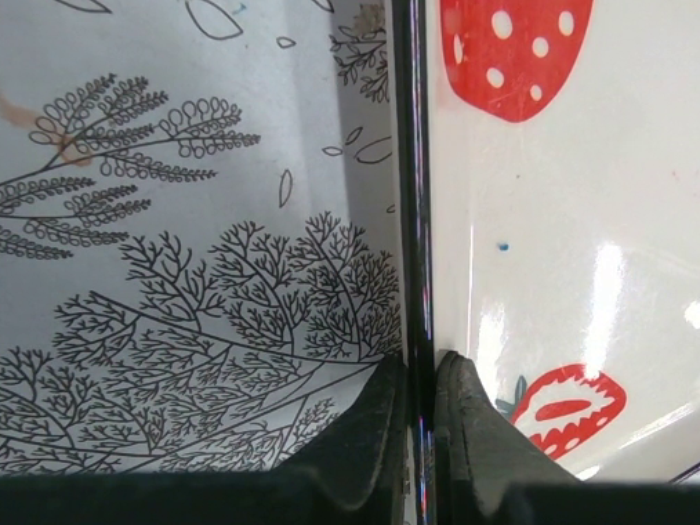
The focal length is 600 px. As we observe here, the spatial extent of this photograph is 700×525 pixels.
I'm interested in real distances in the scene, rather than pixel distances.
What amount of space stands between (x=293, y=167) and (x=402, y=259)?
0.109 ft

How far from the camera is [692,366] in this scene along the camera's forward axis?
0.212 m

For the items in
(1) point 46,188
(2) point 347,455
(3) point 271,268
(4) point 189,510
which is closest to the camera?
(4) point 189,510

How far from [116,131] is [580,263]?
11.7 centimetres

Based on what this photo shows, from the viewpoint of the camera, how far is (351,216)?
12.6 centimetres

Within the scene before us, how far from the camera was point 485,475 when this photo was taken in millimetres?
71

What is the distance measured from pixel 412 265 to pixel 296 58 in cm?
4.9

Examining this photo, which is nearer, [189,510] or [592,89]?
[189,510]

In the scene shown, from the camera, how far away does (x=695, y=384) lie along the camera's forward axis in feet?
0.719

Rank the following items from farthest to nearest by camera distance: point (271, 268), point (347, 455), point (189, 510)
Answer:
point (271, 268) > point (347, 455) > point (189, 510)

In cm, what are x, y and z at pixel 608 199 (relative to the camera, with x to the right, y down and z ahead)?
(6.9, -1.7, 15.1)

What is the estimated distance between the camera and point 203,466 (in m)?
0.142

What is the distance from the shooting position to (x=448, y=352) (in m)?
0.138

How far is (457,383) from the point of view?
0.114 meters

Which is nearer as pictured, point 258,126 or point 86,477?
point 86,477

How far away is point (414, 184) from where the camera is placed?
123mm

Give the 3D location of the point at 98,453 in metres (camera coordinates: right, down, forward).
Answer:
(-0.051, 0.040, 0.129)

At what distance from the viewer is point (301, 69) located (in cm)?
10.9

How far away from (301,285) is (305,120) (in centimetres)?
3.5

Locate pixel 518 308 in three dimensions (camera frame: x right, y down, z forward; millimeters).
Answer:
(46, 12, 156)

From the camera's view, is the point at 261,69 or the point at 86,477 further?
the point at 261,69

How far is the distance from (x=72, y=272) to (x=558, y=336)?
125mm

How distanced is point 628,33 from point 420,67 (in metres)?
0.055
